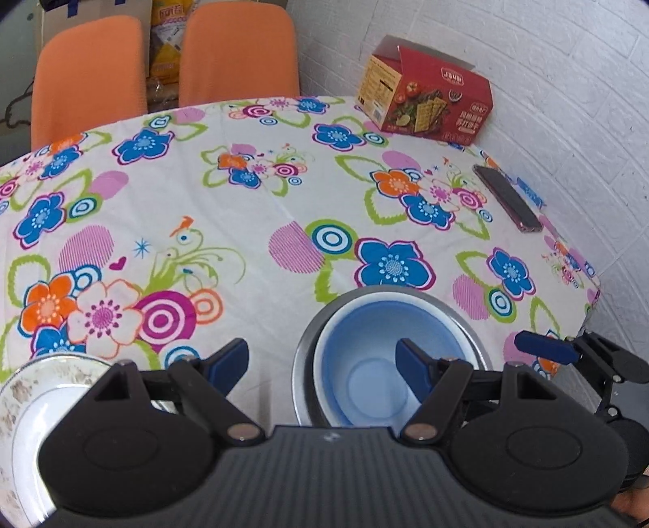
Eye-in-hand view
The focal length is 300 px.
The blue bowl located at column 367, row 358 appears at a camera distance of 21.7 centimeters.
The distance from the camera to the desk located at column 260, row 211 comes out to 29.0 centimeters.
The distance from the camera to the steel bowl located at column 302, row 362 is 16.8 centimeters.
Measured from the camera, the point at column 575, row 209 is 42.5 centimeters away.
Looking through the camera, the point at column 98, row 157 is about 28.0 centimeters away.
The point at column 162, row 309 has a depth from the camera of 20.4 centimeters.
